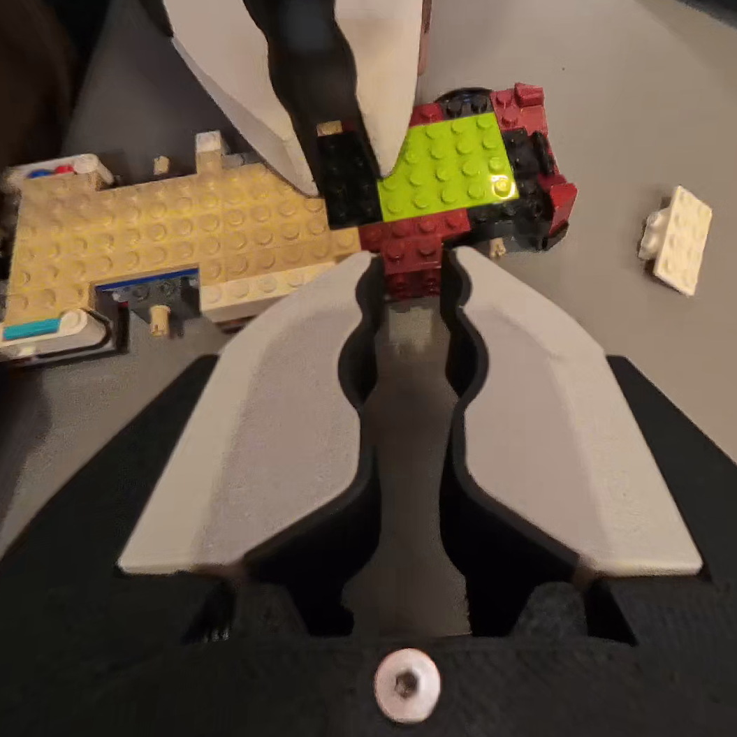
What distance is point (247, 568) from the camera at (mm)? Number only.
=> 69
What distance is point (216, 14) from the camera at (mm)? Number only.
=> 141
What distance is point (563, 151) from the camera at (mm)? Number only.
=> 184
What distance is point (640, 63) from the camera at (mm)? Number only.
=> 188
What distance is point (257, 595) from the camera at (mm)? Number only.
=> 65
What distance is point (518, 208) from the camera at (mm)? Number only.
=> 156
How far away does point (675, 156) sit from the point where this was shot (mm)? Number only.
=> 175
